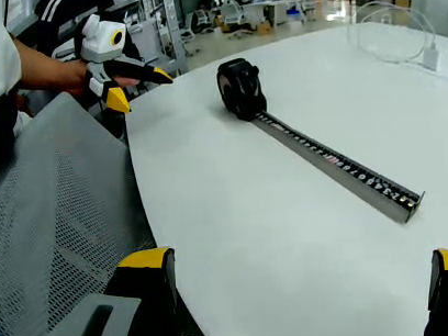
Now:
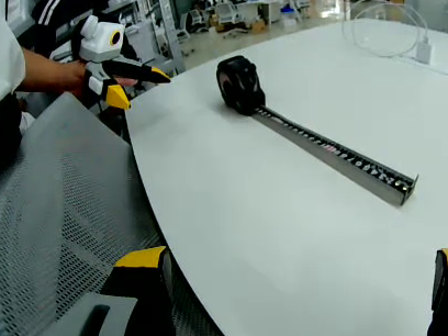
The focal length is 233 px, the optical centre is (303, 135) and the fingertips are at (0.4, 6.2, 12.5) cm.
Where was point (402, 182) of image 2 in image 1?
[407, 198]
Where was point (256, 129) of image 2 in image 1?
[256, 134]
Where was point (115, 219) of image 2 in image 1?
[110, 224]
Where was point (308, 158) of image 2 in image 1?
[308, 168]
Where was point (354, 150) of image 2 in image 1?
[357, 162]
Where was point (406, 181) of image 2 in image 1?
[412, 197]
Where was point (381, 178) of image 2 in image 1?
[385, 193]
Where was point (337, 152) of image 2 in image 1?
[340, 163]
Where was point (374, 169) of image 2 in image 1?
[379, 183]
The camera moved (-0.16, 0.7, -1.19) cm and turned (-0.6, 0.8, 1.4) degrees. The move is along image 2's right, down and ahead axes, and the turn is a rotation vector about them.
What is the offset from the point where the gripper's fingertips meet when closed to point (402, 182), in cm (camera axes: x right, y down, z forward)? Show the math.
Match in image 1: (407, 198)
Lens distortion: too large to triangulate
Depth by eye ≈ 20.4 cm
Right of the camera ≈ 9.4 cm
Down from the camera ≈ 4.4 cm
From the fingertips = (right, down, depth) - fingertips = (9.4, 4.4, 20.4) - (0.4, 6.2, 12.5) = (9.0, -1.8, 7.9) cm
Is that point where the fingertips would close? no
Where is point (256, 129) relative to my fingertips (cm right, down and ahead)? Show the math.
Match in image 1: (256, 134)
Lens distortion: small
With the camera's turn undone = (256, 134) rotated by (0.6, -0.8, -1.4) degrees = (253, 133)
Parallax in y = 133 - 129 = 4 px, too small to triangulate
Depth by eye ≈ 31.3 cm
Right of the camera = (x - centre x) · depth / focal length = (256 - 303) · 31.3 / 233 = -6.3 cm
Down from the camera = (y - centre y) · depth / focal length = (129 - 135) · 31.3 / 233 = -0.8 cm
From the fingertips = (right, down, depth) - fingertips = (-6.3, -0.8, 31.3) - (0.4, 6.2, 12.5) = (-6.7, -7.0, 18.8) cm
Is that point where the fingertips would close? no
